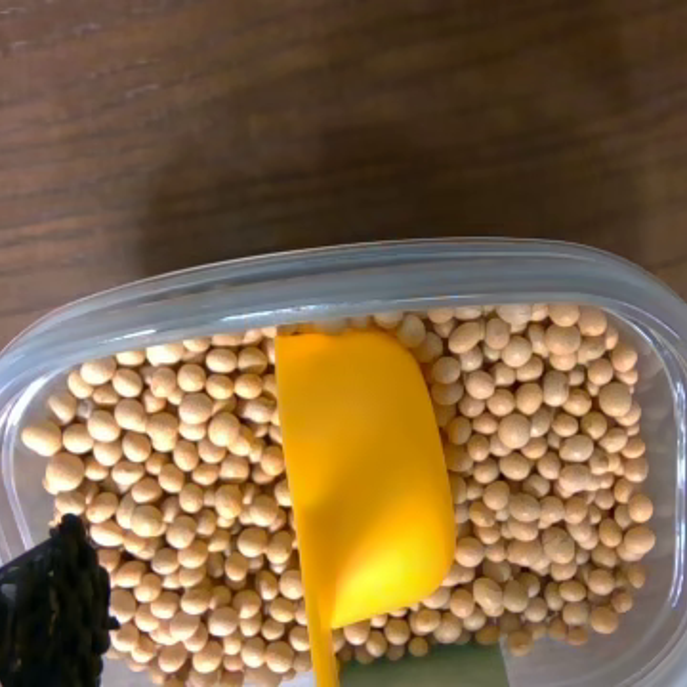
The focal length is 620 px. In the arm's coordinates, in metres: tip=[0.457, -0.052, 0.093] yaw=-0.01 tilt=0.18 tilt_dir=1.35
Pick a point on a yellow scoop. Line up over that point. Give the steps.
Yellow scoop: pixel (361, 436)
Where the gripper would land: (385, 471)
Offset right in the image ≈ -0.005 m
Offset up in the image ≈ 0.007 m
Image right, in the arm's axes = (cos(yaw), sin(yaw)) = (cos(-0.01), sin(-0.01)) = (1.000, -0.010)
Image up, in the arm's axes = (-sin(yaw), cos(yaw)) = (0.010, 1.000)
Move = offset right · image right + offset up · image up = -0.005 · (1.000, -0.010) + 0.007 · (0.010, 1.000) = (-0.005, 0.007) m
Goal = tip + move = (0.457, -0.052) + (-0.005, 0.007) = (0.452, -0.045) m
Distance to move = √((-0.005)² + 0.007²) = 0.009 m
Lined up before moving (within 0.02 m)? 0.009 < 0.02, so yes
